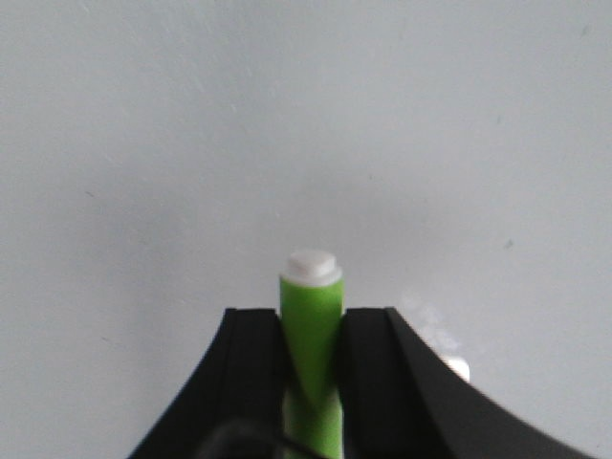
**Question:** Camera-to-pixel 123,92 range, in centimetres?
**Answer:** approximately 19.5 cm

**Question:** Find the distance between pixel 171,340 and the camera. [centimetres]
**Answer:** approximately 19.7 cm

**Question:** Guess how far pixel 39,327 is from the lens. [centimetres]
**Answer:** approximately 19.9 cm

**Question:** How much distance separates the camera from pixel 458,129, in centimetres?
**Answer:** approximately 19.0 cm

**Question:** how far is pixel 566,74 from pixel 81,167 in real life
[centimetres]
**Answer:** approximately 19.9 cm

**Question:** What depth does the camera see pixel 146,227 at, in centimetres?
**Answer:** approximately 19.6 cm

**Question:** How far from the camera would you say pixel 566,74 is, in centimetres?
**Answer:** approximately 18.8 cm

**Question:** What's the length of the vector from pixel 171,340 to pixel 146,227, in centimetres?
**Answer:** approximately 4.9 cm

